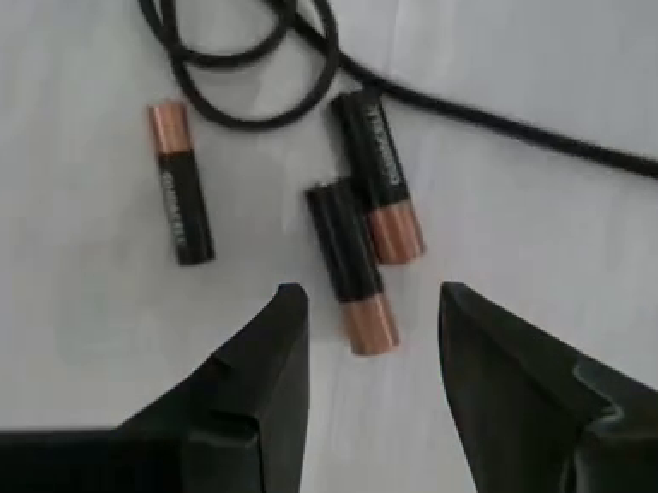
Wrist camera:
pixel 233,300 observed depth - 6.2 in
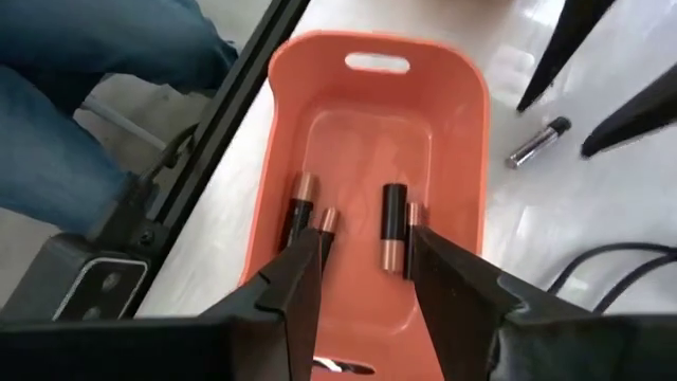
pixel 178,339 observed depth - 1.4 in
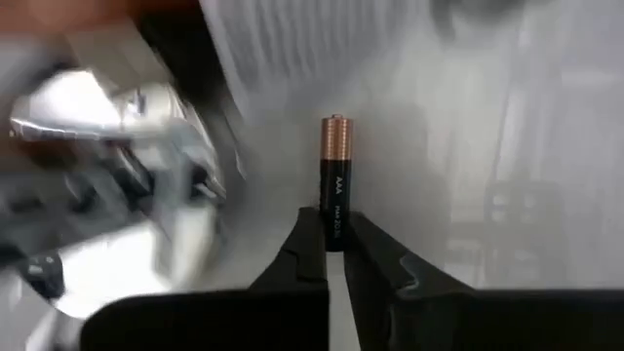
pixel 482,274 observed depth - 4.2 in
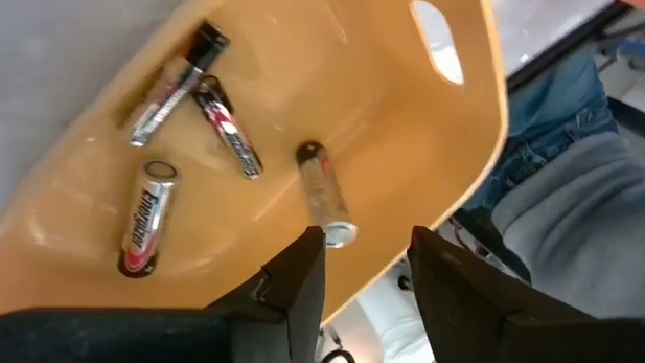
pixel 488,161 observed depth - 4.7 in
